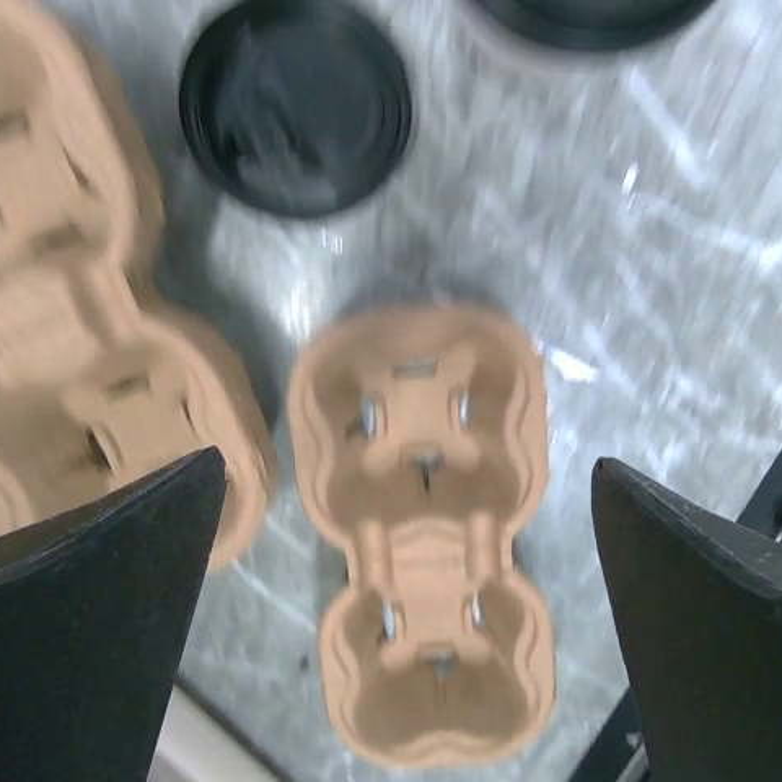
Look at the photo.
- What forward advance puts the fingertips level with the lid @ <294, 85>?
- The axial distance from the jaws to the lid @ <294, 85> is 0.185 m.
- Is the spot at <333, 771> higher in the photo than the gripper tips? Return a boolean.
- False.
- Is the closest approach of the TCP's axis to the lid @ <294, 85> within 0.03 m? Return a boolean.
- False
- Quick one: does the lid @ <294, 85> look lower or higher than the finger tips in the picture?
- In the picture, the lid @ <294, 85> appears higher than the finger tips.
